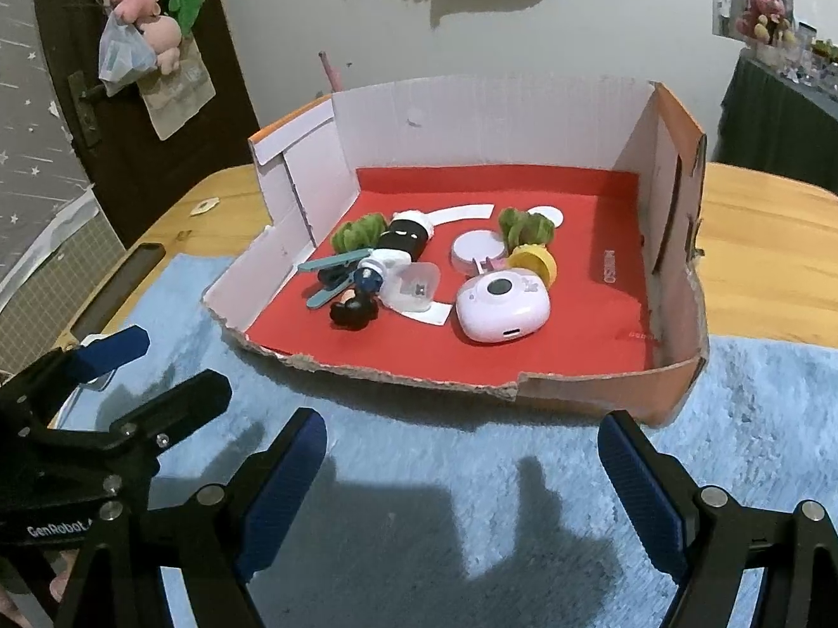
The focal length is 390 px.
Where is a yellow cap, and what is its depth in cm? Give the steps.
Position in the image: (534, 257)
Edge pixels: (514, 250), (557, 273)
Span in pixels = √((557 − 514)² + (273 − 250)²) = 49 px
Actual span ≈ 2.9 cm
Distance from the camera = focal length × actual span / span in pixels = 390 × 2.9 / 49 = 23.1 cm
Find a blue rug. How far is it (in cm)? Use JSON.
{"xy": [461, 571], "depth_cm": 13.7}
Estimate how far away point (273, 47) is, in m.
1.16
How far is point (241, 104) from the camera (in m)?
1.32
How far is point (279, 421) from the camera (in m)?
0.20
